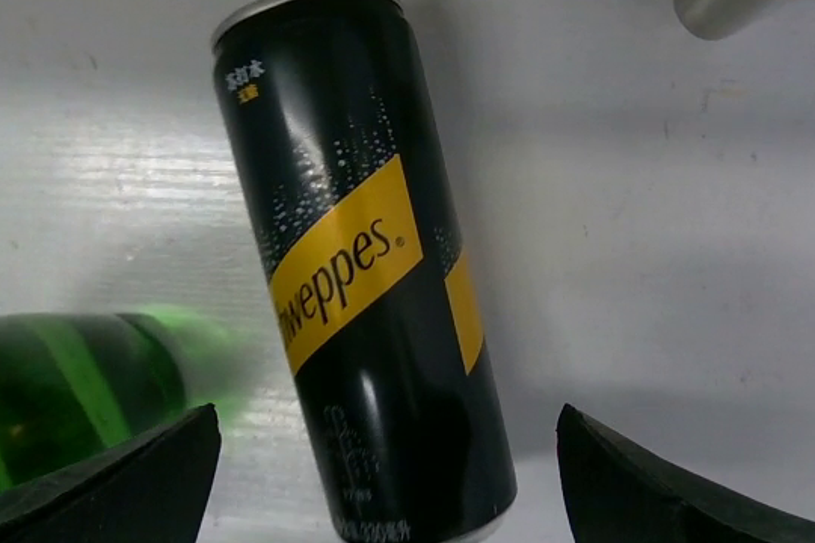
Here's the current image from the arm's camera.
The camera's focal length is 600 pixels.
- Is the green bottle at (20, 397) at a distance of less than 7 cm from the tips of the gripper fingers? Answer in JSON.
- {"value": false}
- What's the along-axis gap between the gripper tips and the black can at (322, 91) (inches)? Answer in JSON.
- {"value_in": 2.0}
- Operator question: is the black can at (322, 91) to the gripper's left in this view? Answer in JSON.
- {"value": true}
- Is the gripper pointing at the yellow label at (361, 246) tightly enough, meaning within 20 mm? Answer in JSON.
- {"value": false}
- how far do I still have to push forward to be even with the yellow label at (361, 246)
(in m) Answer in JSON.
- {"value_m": 0.028}
